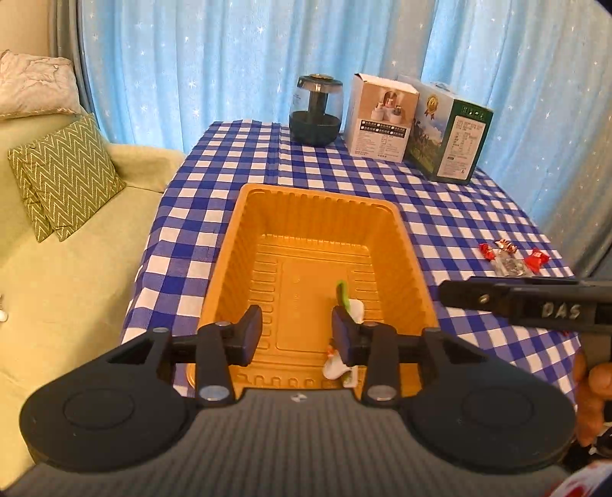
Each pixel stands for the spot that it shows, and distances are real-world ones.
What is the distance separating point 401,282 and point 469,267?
0.186 metres

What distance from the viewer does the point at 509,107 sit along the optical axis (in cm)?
69.8

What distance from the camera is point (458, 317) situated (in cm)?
32.7

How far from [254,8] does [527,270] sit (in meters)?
1.006

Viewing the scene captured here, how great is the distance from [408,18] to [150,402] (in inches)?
35.01

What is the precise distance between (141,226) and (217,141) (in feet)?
1.530

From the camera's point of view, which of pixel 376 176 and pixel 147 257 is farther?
pixel 376 176

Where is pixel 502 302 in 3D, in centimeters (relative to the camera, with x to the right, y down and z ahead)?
(12.0, 3.6, 13.4)

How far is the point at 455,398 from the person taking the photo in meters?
0.052

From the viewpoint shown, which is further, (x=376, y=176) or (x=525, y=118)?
(x=525, y=118)

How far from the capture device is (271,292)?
0.330 meters

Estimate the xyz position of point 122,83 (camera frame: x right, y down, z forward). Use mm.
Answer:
(-749, -677, 910)

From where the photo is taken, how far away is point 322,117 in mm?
638

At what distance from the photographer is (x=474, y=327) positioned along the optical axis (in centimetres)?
31.4

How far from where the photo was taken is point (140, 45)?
0.792 metres

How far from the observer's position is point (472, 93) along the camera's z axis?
2.259ft

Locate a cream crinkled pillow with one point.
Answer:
(34, 88)
